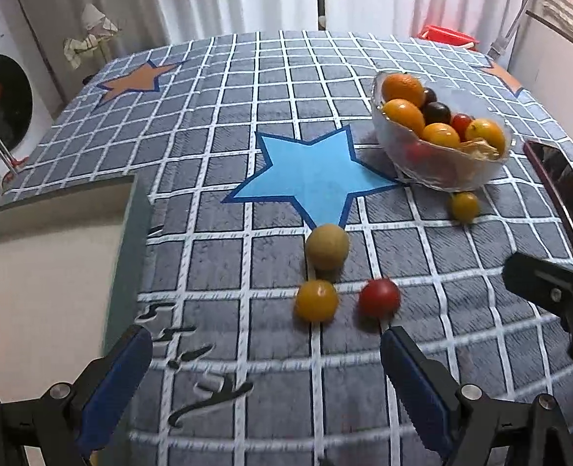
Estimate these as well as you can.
| proximity winner the tan round fruit at x=327, y=247 vs the spot at x=319, y=211 | The tan round fruit at x=327, y=247. |
| proximity winner the spot at x=98, y=376 vs the yellow tomato at x=316, y=299 | The spot at x=98, y=376. |
| proximity winner the checked cloth at x=213, y=144 vs the red tomato at x=379, y=297 | The red tomato. |
| proximity winner the spot at x=354, y=12 vs the spot at x=440, y=375 | The spot at x=440, y=375. |
| proximity winner the spot at x=360, y=416 vs the spot at x=115, y=130 | The spot at x=360, y=416. |
| depth at the spot at x=242, y=38 | 0.426 meters. |
| the tan round fruit at x=327, y=247 to the yellow tomato at x=316, y=299 dist | 0.030 meters. |
| d(the red tomato at x=379, y=297, the checked cloth at x=213, y=144) | 0.190 meters. |
